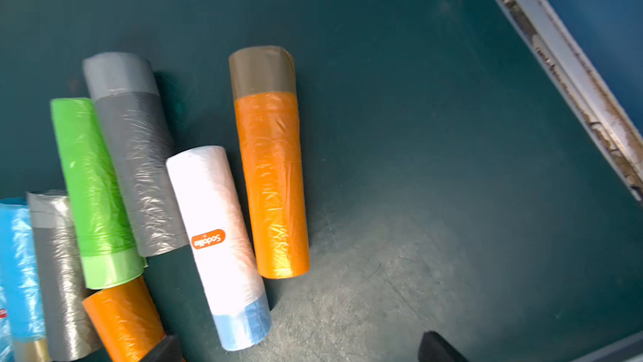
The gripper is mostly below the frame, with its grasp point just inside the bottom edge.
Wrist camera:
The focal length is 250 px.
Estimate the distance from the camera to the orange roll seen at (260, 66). about 16.0 cm
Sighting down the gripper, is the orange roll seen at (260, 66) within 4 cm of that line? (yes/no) no
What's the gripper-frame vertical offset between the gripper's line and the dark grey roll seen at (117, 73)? up 9.1 cm
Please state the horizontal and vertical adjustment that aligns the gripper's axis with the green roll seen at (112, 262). left 15.5 cm, down 4.2 cm
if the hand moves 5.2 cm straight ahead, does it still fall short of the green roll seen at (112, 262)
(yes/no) yes
